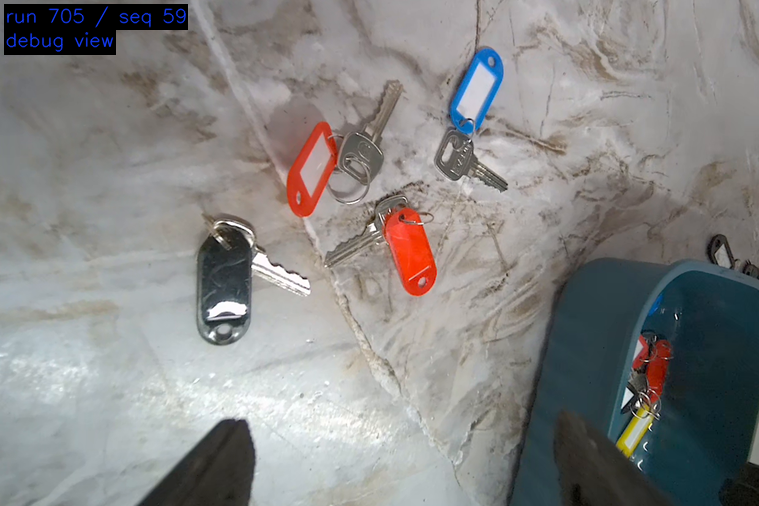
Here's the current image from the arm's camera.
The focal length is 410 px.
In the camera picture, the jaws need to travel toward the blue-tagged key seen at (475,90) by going up.
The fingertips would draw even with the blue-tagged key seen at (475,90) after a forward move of 16.6 cm.
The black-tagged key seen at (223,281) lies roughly 11.6 cm from the fingertips.
